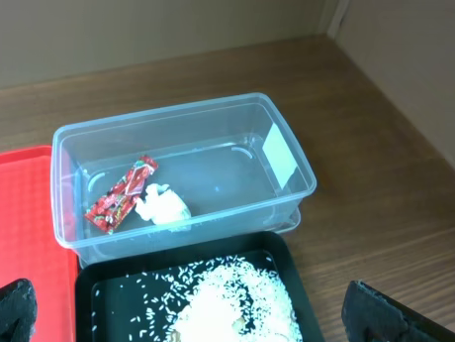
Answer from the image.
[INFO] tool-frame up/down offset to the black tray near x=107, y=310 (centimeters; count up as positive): -24.6
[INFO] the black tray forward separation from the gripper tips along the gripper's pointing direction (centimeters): 22.2
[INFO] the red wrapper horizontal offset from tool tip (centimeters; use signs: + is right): -11.4
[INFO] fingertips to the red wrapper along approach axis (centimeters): 32.8
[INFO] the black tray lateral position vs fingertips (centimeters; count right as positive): -10.3
